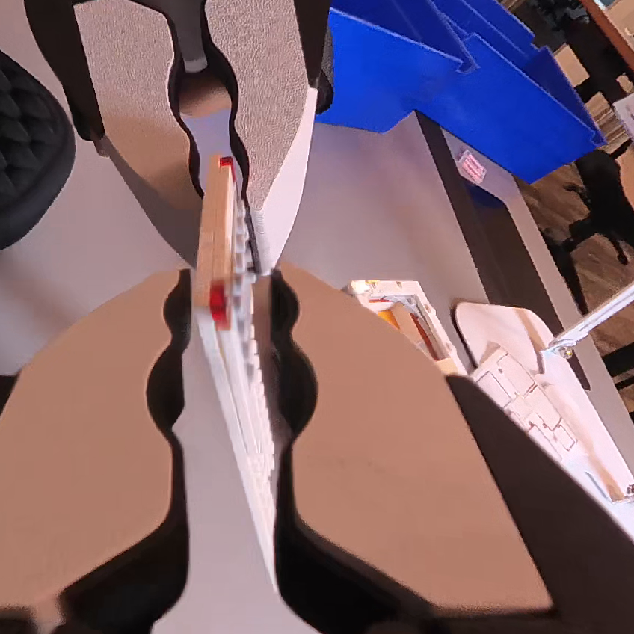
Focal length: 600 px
Pixel <608, 345> vs pixel <534, 487>, which is nearer the lens?
Options: pixel <608, 345> | pixel <534, 487>
pixel <534, 487>
What's the depth to pixel <531, 201>?
Options: 3.41 m | 4.95 m | 2.35 m | 1.62 m
3.41 m
How much distance separates the camera from pixel <144, 522>?
Options: 0.02 m | 0.07 m | 0.04 m | 0.12 m
0.07 m
Let me know the depth of pixel <402, 82>.
Options: 0.54 m | 0.93 m | 0.31 m
0.54 m
